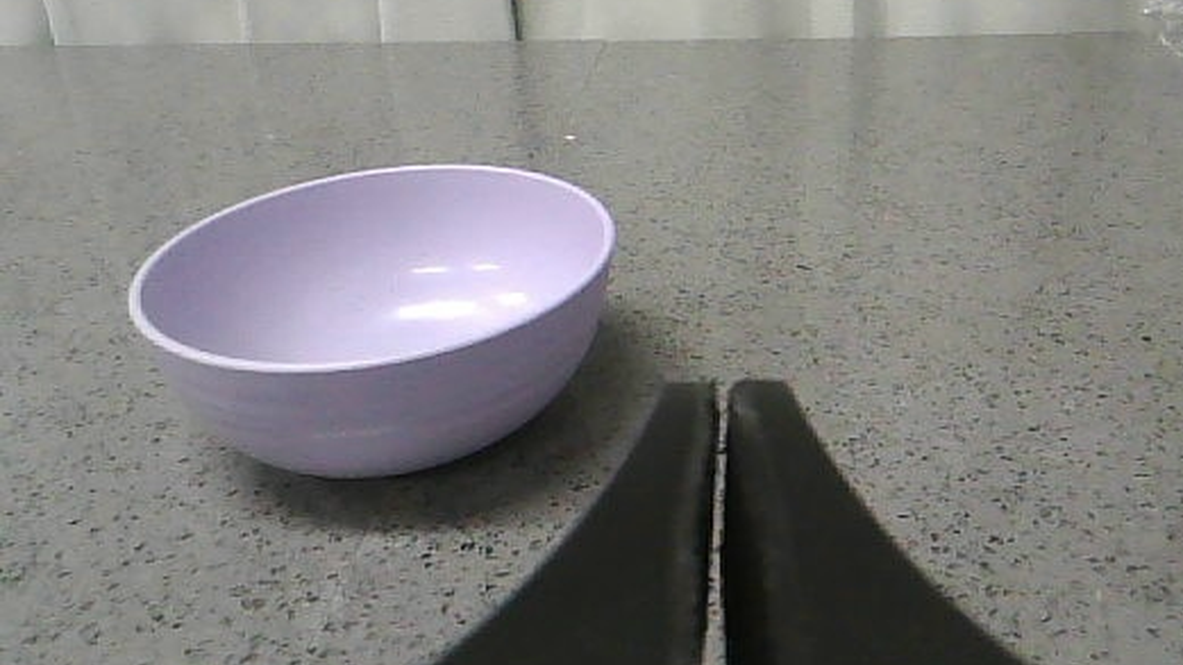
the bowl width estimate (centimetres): 11.3
